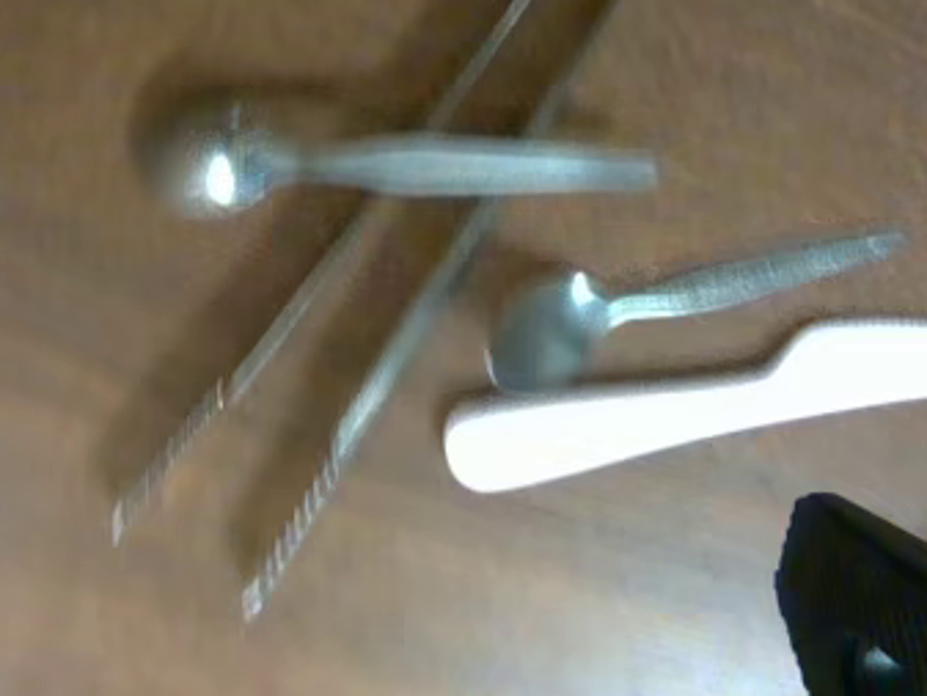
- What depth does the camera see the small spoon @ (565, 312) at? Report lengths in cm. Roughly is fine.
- 25cm
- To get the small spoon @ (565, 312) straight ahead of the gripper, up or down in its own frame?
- down
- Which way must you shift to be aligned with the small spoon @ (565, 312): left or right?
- right
